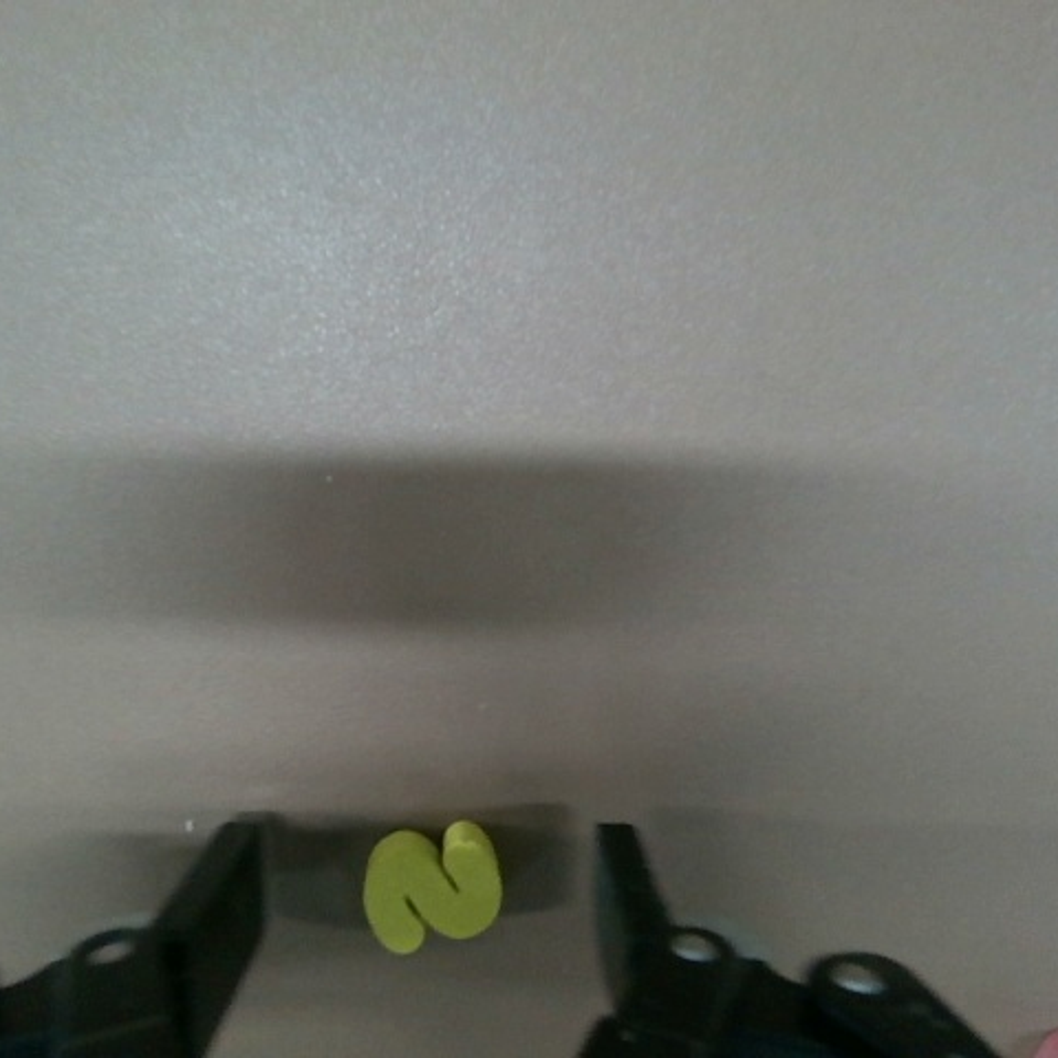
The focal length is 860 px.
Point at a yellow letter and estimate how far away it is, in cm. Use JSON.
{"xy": [413, 893], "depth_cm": 15.5}
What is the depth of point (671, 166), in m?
0.143
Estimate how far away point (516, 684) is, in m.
0.156
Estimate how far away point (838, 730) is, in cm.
16.1
